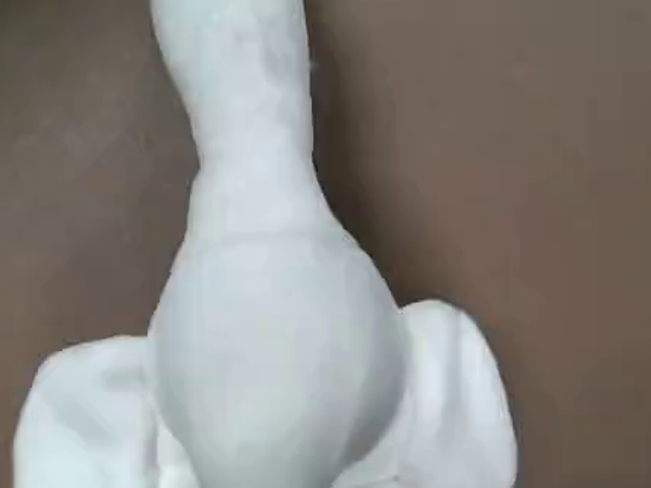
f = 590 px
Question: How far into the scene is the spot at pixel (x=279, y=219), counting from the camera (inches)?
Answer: Estimated at 5.6 inches.

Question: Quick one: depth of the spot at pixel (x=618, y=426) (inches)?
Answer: About 8.4 inches.

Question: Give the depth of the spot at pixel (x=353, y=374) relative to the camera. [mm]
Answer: Looks like 131 millimeters.

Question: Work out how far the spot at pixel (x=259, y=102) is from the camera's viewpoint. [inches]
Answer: Approximately 6.0 inches.

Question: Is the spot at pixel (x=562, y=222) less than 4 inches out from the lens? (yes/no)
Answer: no

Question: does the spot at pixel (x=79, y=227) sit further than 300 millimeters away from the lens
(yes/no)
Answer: no

